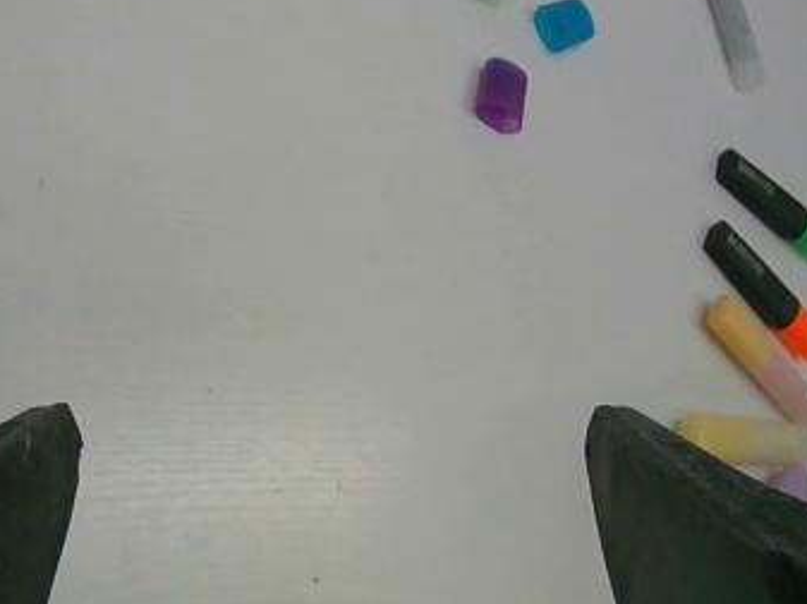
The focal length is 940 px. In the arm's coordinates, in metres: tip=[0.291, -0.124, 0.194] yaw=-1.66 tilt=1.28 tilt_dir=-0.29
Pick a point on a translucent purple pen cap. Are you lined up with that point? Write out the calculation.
Translucent purple pen cap: at (501, 80)
Spot straight below the gripper: (19, 532)
Offset right in the picture ≈ 0.200 m
Offset up in the picture ≈ 0.228 m
Picture right, in the arm's axes = (cos(yaw), sin(yaw)) = (cos(-1.66), sin(-1.66)) = (-0.089, -0.996)
Picture up, in the arm's axes = (-sin(yaw), cos(yaw)) = (0.996, -0.089)
Move = offset right * picture right + offset up * picture up = 0.200 * (-0.089, -0.996) + 0.228 * (0.996, -0.089) = (0.209, -0.219) m
New position = tip + move = (0.291, -0.124) + (0.209, -0.219) = (0.500, -0.343) m
Distance to move = sqrt(0.209^2 + (-0.219)^2) = 0.303 m
Lined up (within 0.02 m)? 0.303 >= 0.02, so no
